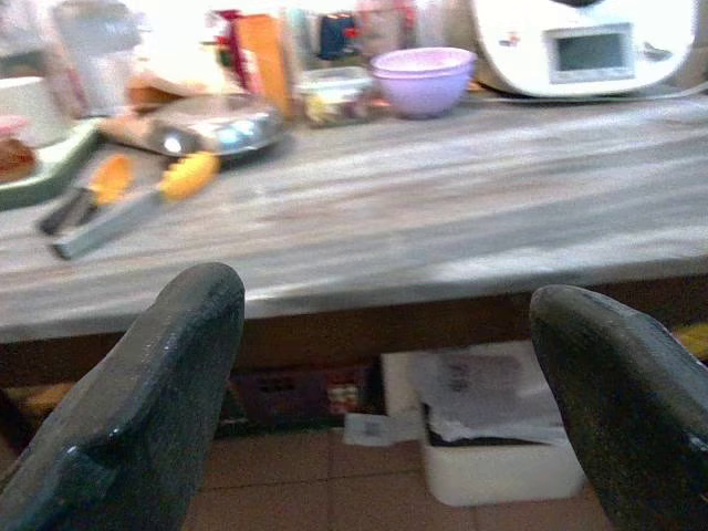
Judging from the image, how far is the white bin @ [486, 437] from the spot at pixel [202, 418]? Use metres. 0.735
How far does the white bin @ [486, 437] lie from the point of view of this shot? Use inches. 28.6
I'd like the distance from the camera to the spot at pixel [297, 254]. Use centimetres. 33.5
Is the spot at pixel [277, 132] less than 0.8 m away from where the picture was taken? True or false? true
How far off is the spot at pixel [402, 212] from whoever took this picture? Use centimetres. 38.0
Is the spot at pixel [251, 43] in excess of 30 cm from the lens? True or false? true
